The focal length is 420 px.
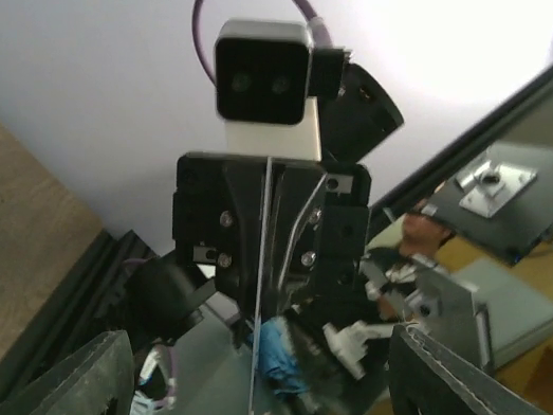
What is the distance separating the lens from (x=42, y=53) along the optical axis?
662 millimetres

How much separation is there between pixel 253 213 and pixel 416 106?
67.2cm

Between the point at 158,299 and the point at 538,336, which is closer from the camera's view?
the point at 158,299

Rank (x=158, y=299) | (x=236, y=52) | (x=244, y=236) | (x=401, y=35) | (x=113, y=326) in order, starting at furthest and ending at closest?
(x=401, y=35) → (x=113, y=326) → (x=158, y=299) → (x=236, y=52) → (x=244, y=236)

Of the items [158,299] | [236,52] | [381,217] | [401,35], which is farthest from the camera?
[381,217]

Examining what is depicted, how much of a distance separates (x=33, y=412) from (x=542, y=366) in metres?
4.222

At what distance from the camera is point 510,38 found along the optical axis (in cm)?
73.6

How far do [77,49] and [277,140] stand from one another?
0.614 m

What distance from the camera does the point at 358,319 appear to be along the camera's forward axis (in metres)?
1.478

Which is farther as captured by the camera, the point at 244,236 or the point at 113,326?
the point at 113,326

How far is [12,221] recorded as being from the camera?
49.9cm

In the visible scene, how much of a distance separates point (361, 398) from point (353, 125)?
4.935 feet

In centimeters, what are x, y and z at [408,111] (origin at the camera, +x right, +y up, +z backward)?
(23.7, 17.3, -75.3)

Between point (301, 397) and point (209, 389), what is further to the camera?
point (301, 397)

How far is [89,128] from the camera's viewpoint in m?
0.704

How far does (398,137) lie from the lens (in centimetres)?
76.5

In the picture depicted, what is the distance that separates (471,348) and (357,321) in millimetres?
757

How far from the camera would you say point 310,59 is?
183 mm

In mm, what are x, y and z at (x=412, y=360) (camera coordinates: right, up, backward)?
(26, -29, -81)

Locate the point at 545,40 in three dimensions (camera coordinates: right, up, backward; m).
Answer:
(0.475, 0.295, -0.744)

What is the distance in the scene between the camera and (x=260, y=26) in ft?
0.592

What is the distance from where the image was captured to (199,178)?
0.667 ft

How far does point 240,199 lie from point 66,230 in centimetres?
51.3
